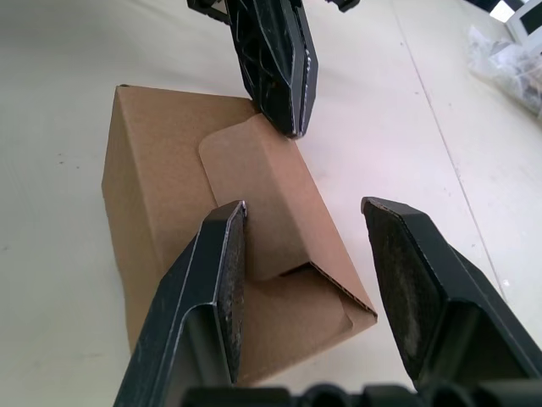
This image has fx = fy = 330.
Can you tell me whether pixel [264, 247] or pixel [535, 92] is closer to the camera?
Answer:
pixel [264, 247]
Can you tell me whether pixel [378, 214] or pixel [453, 188] is closer to the camera?
Answer:
pixel [378, 214]
Can you tell me whether pixel [151, 192] or pixel [499, 97] is closer to the camera?
Answer:
pixel [151, 192]
